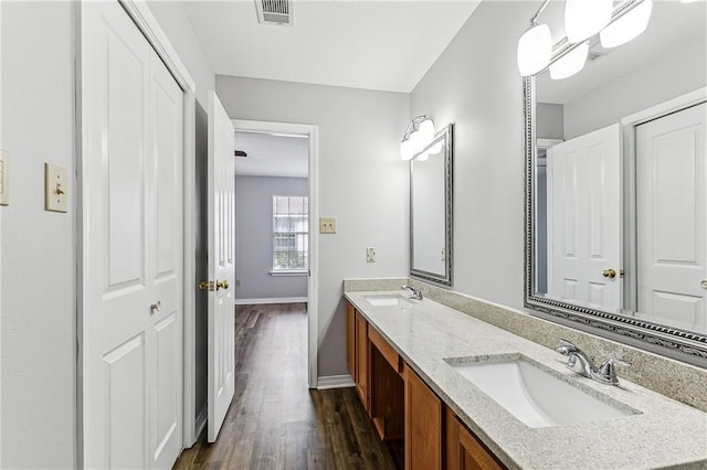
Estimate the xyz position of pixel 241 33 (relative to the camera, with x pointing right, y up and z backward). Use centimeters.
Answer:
(-68, 123, -208)

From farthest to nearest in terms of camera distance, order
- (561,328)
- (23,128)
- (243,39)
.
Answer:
(243,39) > (561,328) > (23,128)

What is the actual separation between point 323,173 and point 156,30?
150 cm

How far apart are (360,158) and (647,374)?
227 cm

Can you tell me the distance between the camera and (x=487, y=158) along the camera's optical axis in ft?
5.91

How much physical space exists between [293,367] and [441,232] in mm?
1936

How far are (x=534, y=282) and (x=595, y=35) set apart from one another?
931mm

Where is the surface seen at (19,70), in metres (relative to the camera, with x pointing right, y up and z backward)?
(-0.73, 0.36, -0.75)

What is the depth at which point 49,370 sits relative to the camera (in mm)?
842

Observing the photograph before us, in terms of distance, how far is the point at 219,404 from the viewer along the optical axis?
2.08 m

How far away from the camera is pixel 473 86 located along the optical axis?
1936 millimetres

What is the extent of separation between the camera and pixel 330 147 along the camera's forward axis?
9.09 ft

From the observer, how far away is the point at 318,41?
2160 mm

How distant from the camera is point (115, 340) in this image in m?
1.17

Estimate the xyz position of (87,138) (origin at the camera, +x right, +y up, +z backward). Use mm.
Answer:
(-767, 279, -984)

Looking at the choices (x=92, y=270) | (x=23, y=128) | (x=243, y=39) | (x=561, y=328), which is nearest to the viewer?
(x=23, y=128)

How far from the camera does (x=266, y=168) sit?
5.88 metres

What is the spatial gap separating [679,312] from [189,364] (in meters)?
2.12

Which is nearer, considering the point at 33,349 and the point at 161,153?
the point at 33,349

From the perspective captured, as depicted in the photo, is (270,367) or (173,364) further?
(270,367)

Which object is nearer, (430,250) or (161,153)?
(161,153)

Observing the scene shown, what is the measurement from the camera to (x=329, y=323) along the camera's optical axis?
109 inches

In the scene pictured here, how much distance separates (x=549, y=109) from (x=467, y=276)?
98 centimetres
